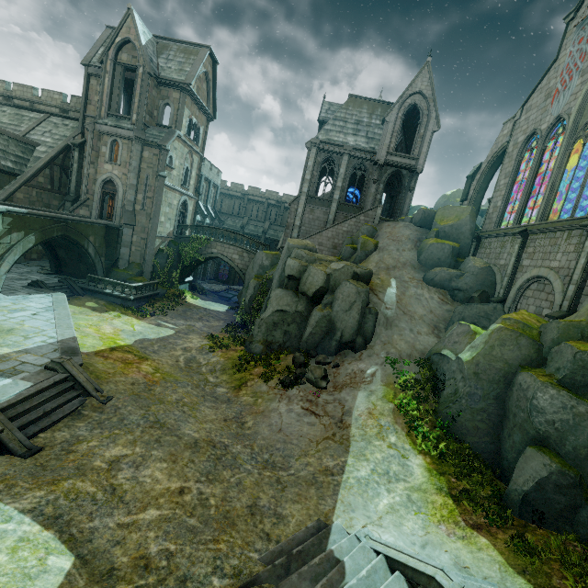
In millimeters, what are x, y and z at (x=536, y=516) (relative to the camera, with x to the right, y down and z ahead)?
(7025, 6465, 8531)

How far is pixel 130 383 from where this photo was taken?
41.1 ft

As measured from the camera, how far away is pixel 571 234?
14938 millimetres

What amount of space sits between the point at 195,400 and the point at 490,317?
624 inches

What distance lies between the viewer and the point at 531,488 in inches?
335

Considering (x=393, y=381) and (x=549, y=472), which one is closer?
(x=549, y=472)

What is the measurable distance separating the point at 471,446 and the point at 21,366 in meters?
17.0

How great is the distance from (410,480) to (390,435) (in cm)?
189

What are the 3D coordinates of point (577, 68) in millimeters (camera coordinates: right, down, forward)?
(16961, -13498, 17594)

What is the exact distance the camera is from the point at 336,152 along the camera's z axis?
30.0 metres

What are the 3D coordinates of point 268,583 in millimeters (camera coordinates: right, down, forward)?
(-536, 6154, 6242)

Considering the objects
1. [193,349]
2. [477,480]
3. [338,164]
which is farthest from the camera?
[338,164]

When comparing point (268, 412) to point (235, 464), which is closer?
point (235, 464)

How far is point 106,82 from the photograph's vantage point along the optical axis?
80.1 ft

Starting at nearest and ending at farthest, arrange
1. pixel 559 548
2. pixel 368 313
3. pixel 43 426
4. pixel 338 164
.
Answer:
pixel 559 548 < pixel 43 426 < pixel 368 313 < pixel 338 164

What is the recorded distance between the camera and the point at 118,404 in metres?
11.0

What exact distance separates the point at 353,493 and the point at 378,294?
11740 mm

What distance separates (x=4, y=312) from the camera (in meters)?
14.7

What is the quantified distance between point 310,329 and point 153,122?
2400cm

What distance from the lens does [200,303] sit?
96.9ft

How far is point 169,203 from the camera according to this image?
2733cm

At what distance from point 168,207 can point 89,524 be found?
83.7 feet

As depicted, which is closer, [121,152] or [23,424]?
[23,424]
